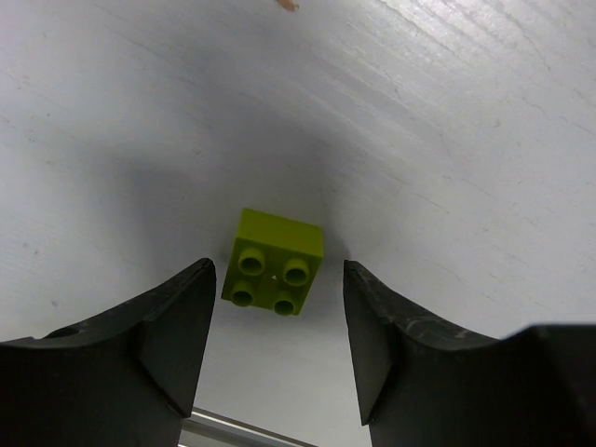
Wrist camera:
From the end effector fingertips to the lime brick located at (x=275, y=263) it is 2 cm.
